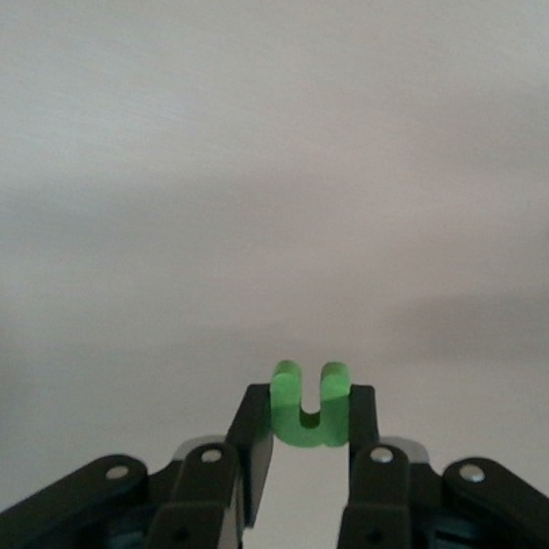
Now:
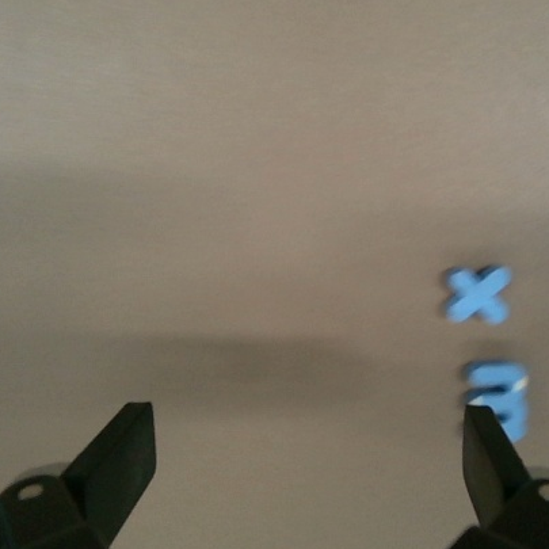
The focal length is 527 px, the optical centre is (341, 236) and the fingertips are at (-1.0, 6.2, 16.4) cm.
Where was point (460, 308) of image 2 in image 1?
out of view
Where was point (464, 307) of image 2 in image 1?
out of view
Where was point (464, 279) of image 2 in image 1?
out of view
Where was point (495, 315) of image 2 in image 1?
out of view
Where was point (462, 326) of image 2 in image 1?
out of view
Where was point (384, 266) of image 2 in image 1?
[492, 236]
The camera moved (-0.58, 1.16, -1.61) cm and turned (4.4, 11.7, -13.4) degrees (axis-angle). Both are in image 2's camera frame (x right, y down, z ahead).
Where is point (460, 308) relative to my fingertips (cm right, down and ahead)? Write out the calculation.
Match in image 1: out of view, so can't triangulate
Estimated depth ≈ 22.2 cm
Right of the camera = (x - centre x) · depth / focal length = (460 - 341) · 22.2 / 527 = 5.0 cm
Down from the camera = (y - centre y) · depth / focal length = (308 - 236) · 22.2 / 527 = 3.0 cm
Offset = (right, down, depth) - fingertips = (5.0, 3.0, 22.2) - (-1.0, 6.2, 16.4) = (6.0, -3.2, 5.8) cm
Between the fingers? no
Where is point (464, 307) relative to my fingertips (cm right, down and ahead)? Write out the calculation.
Match in image 1: out of view, so can't triangulate
Estimated depth ≈ 22.2 cm
Right of the camera = (x - centre x) · depth / focal length = (464 - 341) · 22.2 / 527 = 5.2 cm
Down from the camera = (y - centre y) · depth / focal length = (307 - 236) · 22.2 / 527 = 3.0 cm
Offset = (right, down, depth) - fingertips = (5.2, 3.0, 22.2) - (-1.0, 6.2, 16.4) = (6.2, -3.2, 5.8) cm
Between the fingers? no
